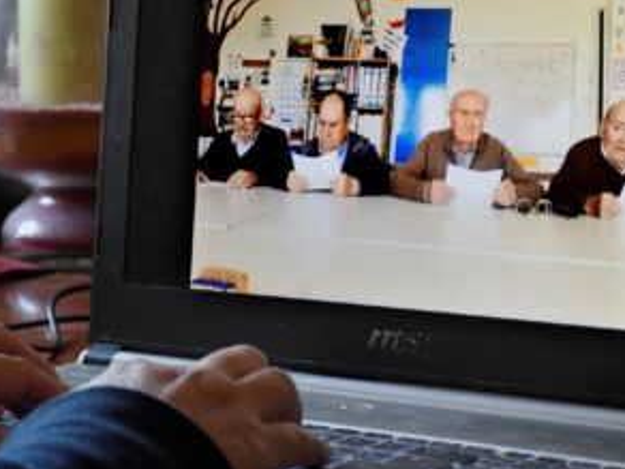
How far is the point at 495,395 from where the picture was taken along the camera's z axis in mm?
934

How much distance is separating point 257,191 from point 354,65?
3.4 inches

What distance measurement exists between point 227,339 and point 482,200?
0.17 m

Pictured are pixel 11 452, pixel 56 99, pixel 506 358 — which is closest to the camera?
pixel 11 452

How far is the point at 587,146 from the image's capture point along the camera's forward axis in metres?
0.92

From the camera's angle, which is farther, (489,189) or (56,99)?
(56,99)

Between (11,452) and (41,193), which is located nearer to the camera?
(11,452)

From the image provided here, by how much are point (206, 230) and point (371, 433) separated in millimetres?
199

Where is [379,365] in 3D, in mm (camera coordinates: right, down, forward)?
(35, 68, 964)

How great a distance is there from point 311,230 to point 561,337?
0.15 meters

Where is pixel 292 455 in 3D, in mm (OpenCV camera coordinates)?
(-8, 92, 767)

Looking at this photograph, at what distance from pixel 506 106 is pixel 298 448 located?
0.25 m

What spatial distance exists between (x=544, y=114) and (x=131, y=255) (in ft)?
0.83

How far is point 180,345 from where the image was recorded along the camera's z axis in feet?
3.32

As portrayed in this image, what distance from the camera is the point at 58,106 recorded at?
1422mm

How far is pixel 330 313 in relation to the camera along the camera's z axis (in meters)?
0.98

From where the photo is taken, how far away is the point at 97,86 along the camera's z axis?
56.1 inches

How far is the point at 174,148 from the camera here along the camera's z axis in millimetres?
1024

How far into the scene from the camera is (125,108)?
104 cm

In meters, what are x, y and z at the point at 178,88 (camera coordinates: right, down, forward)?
(-0.07, -0.08, 1.03)

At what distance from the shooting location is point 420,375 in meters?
0.95

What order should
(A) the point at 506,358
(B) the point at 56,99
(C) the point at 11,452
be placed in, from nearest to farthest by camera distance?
1. (C) the point at 11,452
2. (A) the point at 506,358
3. (B) the point at 56,99
